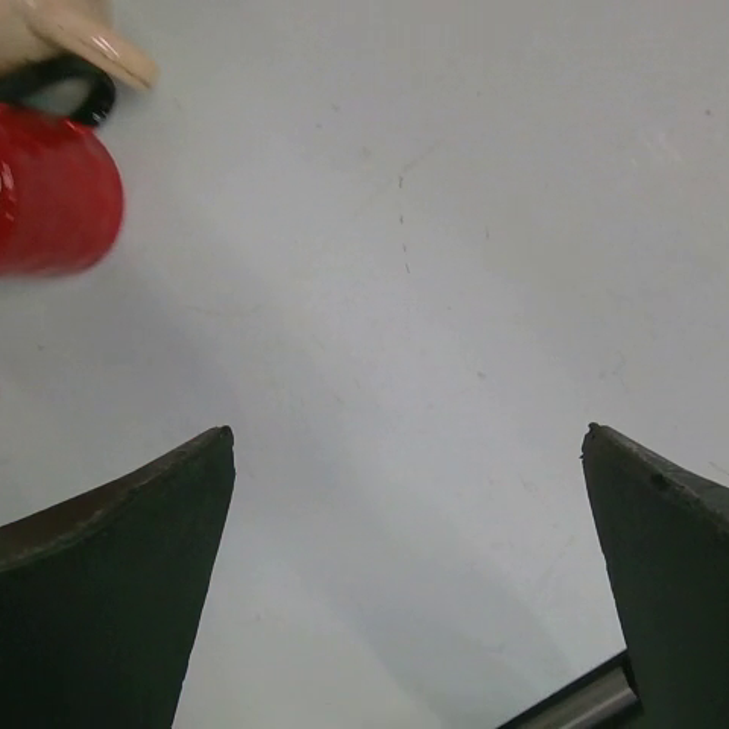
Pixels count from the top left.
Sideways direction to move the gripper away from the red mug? right
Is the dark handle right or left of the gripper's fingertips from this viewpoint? left
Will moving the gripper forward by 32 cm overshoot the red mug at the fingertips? yes
